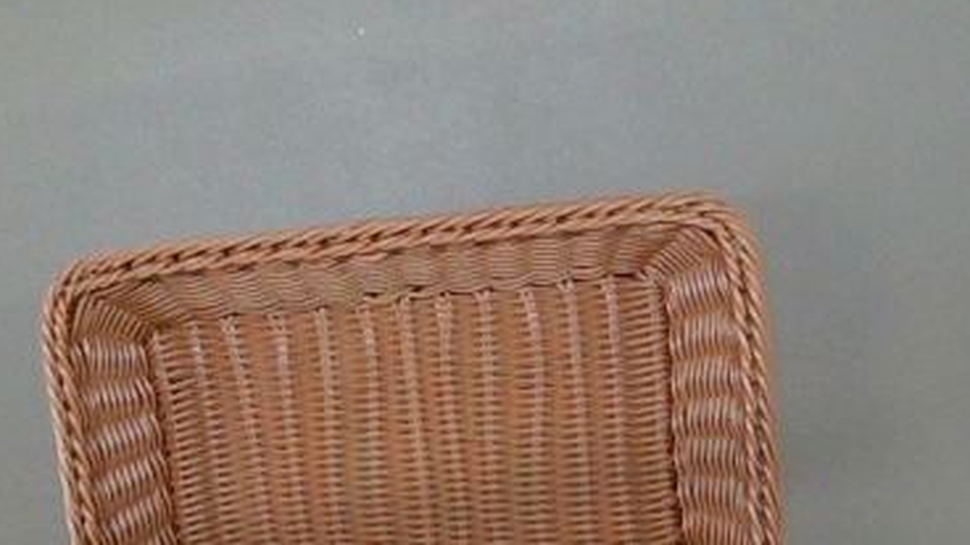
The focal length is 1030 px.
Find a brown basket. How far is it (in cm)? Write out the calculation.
Location: (399, 464)
Opposite edges: (67, 499), (770, 433)
Size in the image = √((770 - 67)² + (499 - 433)²) = 706 px
Actual size ≈ 33.9 cm
Depth = focal length × actual size / size in the image = 1030 × 33.9 / 706 = 49.5 cm
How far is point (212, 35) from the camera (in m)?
0.526
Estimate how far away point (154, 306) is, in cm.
51.7
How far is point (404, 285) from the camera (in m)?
0.524
